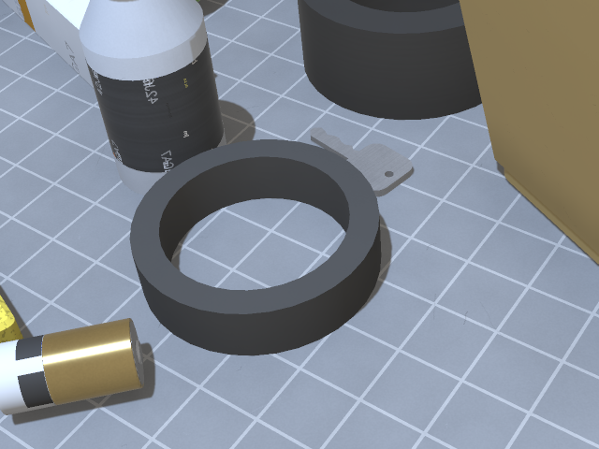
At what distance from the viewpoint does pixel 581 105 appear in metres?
0.316

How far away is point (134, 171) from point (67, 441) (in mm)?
131

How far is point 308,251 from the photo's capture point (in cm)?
40.3

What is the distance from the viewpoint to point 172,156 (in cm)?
42.0

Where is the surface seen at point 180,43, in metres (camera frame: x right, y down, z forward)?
(-0.048, -0.072, 0.388)

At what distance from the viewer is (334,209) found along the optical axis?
1.347 feet

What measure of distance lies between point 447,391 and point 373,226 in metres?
0.070

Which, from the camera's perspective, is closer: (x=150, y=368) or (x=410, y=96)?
(x=150, y=368)

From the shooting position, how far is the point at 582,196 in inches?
14.13

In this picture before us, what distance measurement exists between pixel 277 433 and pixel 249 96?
0.199 meters

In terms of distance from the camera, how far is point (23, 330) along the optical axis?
0.386 m

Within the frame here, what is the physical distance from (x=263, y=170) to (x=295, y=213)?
0.076 feet

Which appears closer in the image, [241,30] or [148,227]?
[148,227]

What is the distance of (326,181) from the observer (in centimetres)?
40.5

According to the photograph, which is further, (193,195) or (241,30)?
(241,30)

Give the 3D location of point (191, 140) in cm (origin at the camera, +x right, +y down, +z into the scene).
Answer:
(-4.7, -3.6, 41.8)

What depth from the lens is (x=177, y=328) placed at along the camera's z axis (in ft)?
1.220
